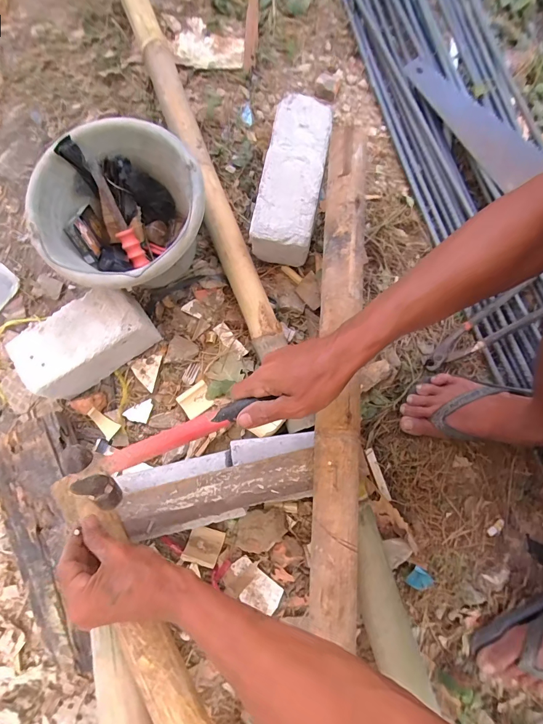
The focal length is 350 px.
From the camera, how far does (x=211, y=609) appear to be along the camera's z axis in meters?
0.329

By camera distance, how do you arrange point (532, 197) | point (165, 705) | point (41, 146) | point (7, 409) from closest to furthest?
point (532, 197)
point (165, 705)
point (7, 409)
point (41, 146)

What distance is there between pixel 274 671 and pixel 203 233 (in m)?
0.638

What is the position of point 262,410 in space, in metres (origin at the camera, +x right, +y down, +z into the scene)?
(-0.009, 0.050, 0.361)

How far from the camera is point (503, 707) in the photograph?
532mm

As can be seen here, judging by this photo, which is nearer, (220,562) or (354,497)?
(354,497)

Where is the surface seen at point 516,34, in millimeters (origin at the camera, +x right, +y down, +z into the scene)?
(506, -675, 713)

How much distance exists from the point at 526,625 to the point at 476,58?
101.4 centimetres

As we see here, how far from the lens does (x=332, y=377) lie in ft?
1.114

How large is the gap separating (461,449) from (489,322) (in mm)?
225

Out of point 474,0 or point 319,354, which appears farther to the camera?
point 474,0

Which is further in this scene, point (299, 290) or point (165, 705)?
point (299, 290)

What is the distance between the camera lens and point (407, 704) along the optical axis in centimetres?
24.4

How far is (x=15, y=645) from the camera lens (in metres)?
0.548

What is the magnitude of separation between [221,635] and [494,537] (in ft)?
1.538

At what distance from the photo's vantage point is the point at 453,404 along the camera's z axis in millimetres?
552

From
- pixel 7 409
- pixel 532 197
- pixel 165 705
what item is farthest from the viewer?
pixel 7 409

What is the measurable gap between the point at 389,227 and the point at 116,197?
19.11 inches

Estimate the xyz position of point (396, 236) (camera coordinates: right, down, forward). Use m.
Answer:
(0.237, -0.237, 0.655)

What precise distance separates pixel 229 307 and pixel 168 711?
56.3 cm

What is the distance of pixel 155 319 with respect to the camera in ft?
2.110

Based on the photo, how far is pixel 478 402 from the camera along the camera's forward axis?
1.764 feet

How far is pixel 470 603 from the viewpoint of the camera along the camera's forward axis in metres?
0.538
